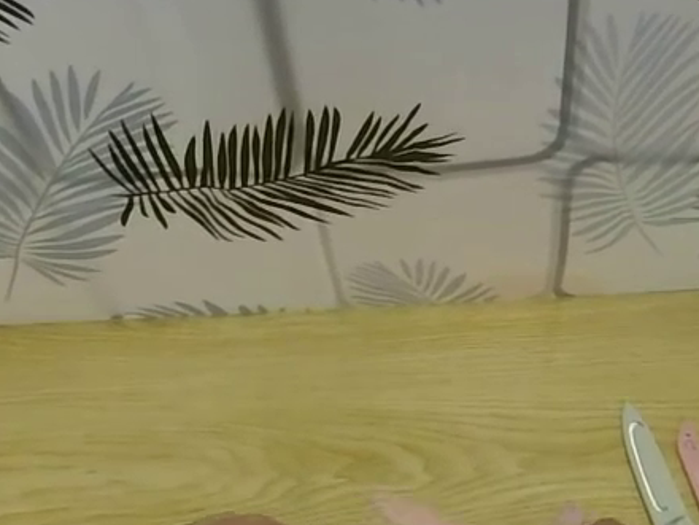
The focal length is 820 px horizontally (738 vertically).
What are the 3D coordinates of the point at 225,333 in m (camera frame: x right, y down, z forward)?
(-0.111, 0.070, 0.760)

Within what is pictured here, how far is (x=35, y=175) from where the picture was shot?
0.629 m

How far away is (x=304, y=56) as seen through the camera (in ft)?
1.749

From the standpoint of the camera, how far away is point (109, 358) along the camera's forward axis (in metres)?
0.744

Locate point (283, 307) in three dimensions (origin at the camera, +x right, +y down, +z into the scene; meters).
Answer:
(-0.059, 0.045, 0.766)

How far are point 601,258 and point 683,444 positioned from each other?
178 millimetres

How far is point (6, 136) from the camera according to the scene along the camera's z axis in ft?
1.978

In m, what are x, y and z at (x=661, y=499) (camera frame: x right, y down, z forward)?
(0.220, 0.185, 0.567)

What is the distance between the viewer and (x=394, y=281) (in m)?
0.722

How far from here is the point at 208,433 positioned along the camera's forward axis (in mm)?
669

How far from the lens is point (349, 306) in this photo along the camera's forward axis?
766 millimetres

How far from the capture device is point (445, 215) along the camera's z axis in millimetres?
644

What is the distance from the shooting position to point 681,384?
0.659 meters
